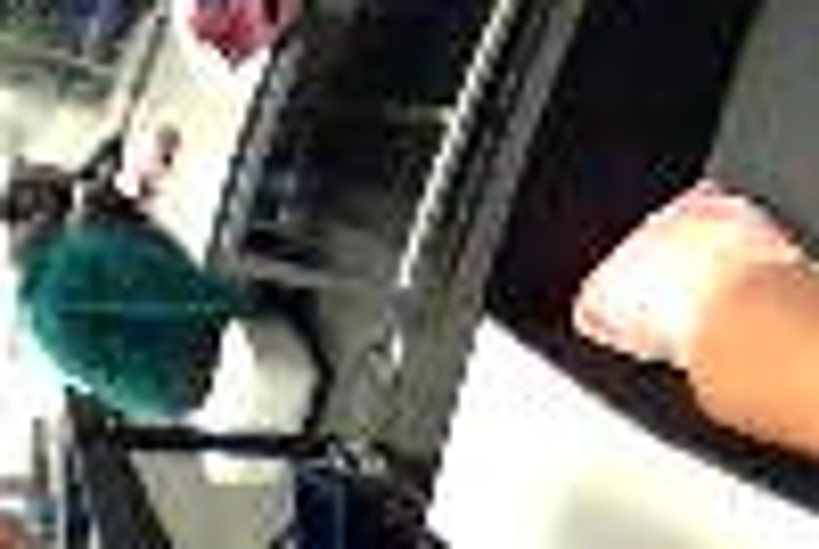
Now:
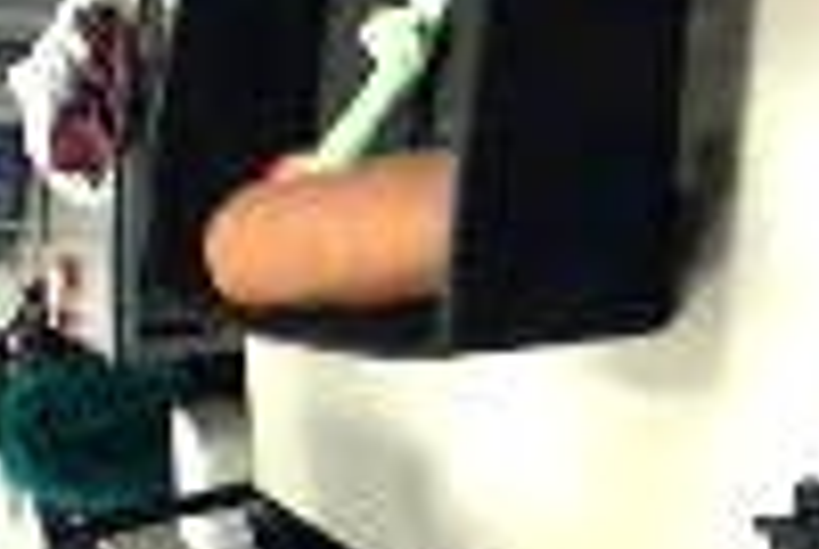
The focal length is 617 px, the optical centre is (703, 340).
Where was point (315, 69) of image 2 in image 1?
[723, 91]
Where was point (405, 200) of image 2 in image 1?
out of view
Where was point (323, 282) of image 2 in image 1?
out of view
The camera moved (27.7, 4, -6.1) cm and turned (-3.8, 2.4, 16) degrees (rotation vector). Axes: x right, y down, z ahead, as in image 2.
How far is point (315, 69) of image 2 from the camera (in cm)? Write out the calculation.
In image 1: (723, 91)
Lens distortion: too large to triangulate
Depth: about 43.9 cm
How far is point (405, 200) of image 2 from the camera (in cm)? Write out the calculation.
In image 1: out of view, so can't triangulate
Depth: about 26.1 cm
